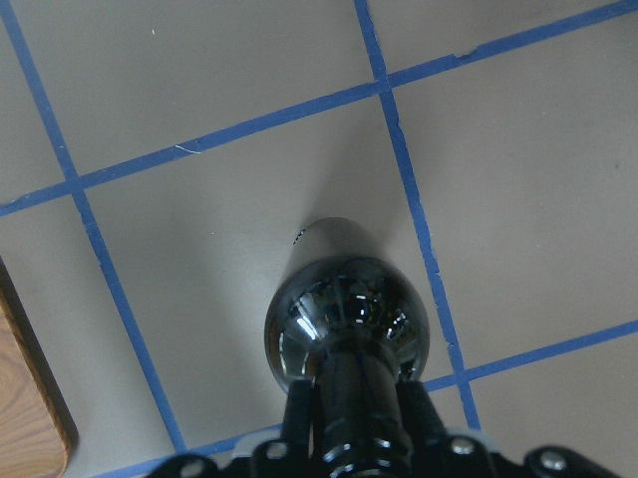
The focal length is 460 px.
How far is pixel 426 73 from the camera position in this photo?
1.102 ft

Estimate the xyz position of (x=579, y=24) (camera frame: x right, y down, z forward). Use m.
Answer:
(0.185, -0.154, 0.330)

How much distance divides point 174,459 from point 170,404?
301 mm

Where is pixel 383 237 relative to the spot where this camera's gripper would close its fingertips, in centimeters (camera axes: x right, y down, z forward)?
(3.6, -5.9, 19.8)

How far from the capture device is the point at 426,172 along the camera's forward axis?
34.9 centimetres

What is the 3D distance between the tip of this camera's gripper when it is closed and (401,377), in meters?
0.036

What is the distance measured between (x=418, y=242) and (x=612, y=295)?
163 millimetres

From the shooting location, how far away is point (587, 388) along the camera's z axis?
382mm

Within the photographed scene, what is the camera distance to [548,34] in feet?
1.087

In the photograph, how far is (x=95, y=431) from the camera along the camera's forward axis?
38.8 cm

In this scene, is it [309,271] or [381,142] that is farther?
[381,142]

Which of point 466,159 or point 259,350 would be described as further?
point 259,350

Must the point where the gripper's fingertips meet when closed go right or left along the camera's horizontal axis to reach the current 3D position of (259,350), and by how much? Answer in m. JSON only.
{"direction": "left", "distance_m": 0.061}

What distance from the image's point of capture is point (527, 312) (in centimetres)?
37.0

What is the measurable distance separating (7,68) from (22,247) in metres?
0.133

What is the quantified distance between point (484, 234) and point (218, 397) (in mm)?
251

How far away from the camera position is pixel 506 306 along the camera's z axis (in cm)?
36.9

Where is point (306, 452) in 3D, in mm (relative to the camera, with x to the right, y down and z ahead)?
(-4, 54, 117)

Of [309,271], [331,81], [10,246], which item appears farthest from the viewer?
[10,246]

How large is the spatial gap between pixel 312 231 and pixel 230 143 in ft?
0.302

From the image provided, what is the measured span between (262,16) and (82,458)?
0.386 metres

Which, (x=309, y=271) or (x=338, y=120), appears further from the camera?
(x=338, y=120)

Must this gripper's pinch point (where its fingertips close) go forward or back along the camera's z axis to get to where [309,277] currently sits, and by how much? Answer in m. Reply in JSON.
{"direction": "forward", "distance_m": 0.043}

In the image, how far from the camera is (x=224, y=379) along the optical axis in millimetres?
380

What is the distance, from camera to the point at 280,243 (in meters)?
0.359

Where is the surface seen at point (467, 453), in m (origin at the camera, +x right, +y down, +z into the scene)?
(0.036, 0.052, 0.113)

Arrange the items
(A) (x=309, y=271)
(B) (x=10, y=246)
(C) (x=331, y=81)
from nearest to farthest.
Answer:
1. (A) (x=309, y=271)
2. (C) (x=331, y=81)
3. (B) (x=10, y=246)
